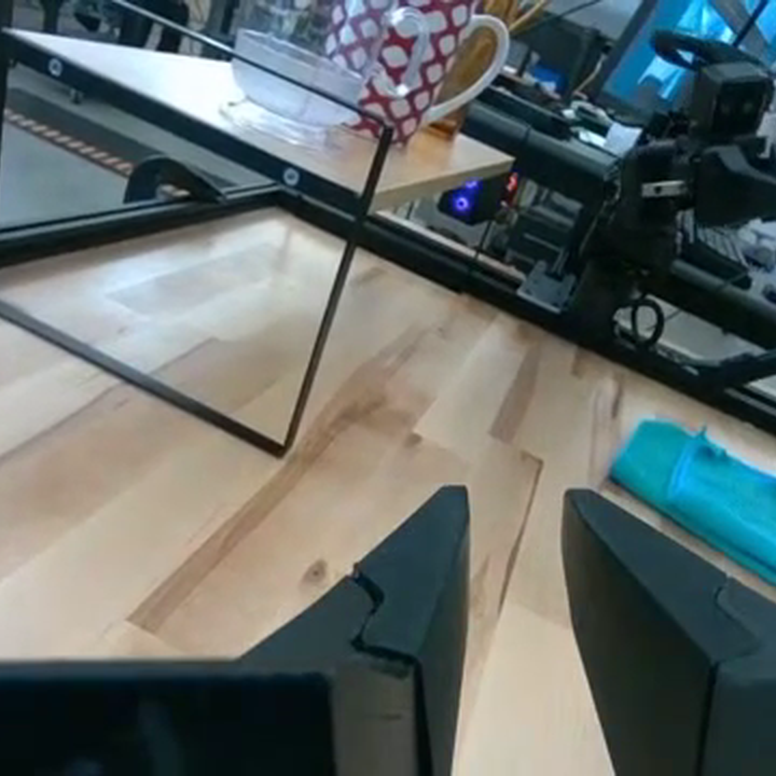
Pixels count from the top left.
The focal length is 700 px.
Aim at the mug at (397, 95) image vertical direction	up
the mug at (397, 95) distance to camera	451 millimetres
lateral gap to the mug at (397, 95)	48 millimetres to the left
